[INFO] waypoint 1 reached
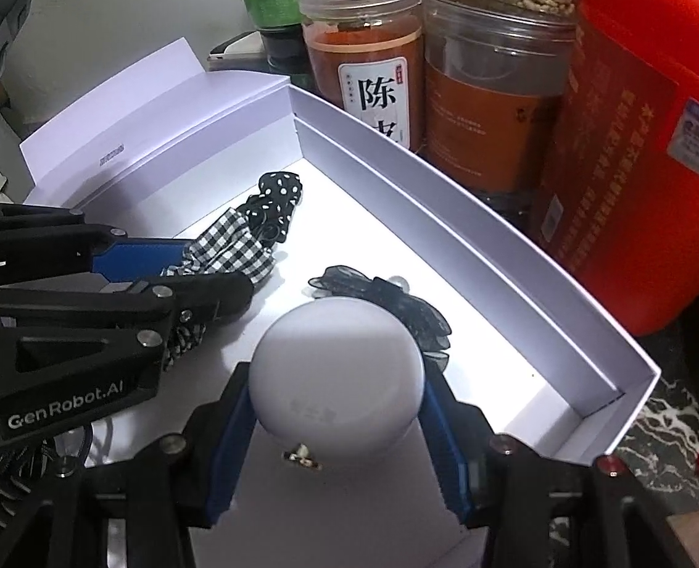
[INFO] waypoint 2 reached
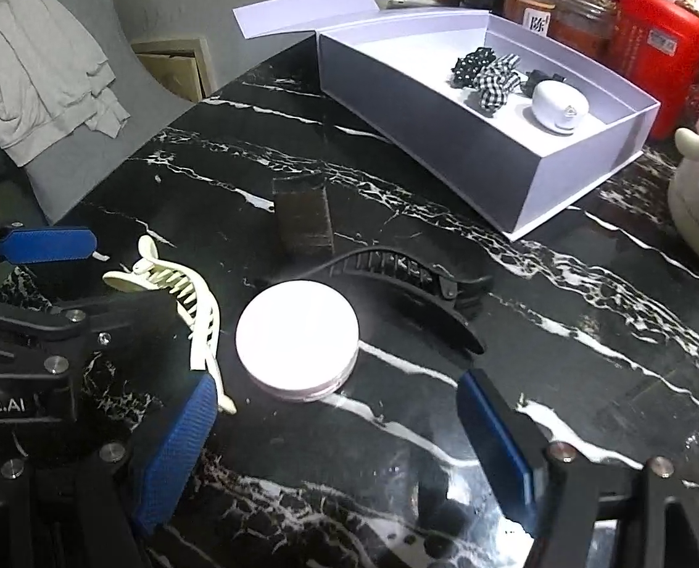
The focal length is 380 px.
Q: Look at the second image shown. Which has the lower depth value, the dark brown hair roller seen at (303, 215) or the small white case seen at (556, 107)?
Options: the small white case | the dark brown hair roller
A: the dark brown hair roller
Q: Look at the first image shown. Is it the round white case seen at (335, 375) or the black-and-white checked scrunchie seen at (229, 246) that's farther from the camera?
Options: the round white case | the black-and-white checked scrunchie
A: the black-and-white checked scrunchie
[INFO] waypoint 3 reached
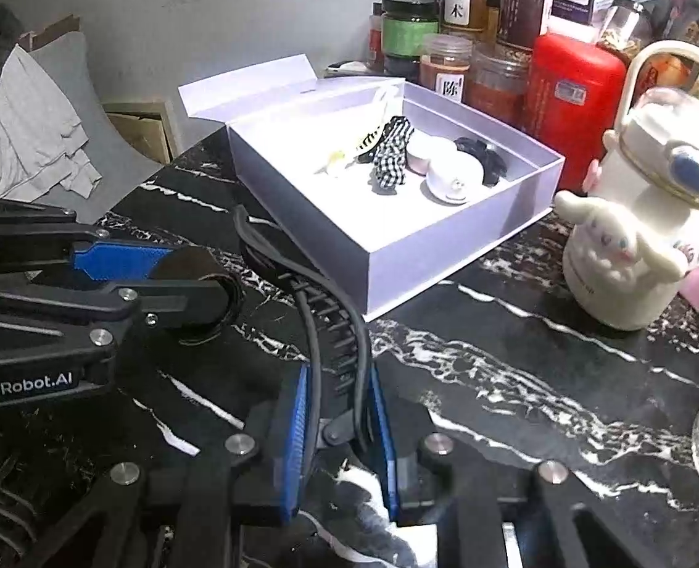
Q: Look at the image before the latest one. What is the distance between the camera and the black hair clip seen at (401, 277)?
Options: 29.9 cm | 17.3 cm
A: 17.3 cm
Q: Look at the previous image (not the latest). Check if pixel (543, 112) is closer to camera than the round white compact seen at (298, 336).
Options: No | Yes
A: No
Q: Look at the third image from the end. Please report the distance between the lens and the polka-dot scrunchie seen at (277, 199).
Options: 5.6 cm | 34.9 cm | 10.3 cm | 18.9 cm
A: 18.9 cm
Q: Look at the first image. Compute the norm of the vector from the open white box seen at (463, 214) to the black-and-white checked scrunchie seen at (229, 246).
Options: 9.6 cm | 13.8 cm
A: 9.6 cm
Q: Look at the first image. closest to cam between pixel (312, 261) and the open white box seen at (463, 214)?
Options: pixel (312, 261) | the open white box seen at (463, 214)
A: the open white box seen at (463, 214)
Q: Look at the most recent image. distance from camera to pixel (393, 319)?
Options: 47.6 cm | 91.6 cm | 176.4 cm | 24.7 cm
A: 24.7 cm
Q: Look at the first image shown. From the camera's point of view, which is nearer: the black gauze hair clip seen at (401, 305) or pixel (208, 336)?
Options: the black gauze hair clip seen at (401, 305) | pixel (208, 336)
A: the black gauze hair clip seen at (401, 305)
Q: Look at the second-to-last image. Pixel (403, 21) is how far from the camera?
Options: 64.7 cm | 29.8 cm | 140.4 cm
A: 29.8 cm
